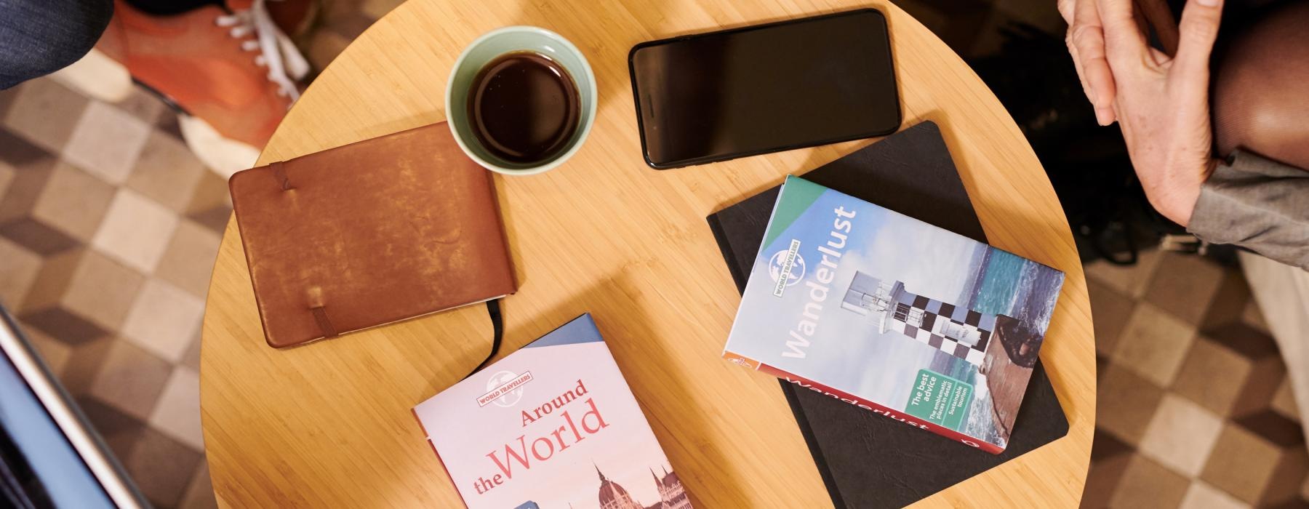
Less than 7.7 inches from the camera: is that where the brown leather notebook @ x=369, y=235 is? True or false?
false
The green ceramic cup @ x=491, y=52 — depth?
I'd estimate 44.6 centimeters.
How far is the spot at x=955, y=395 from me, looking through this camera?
Roughly 47.0 centimeters.
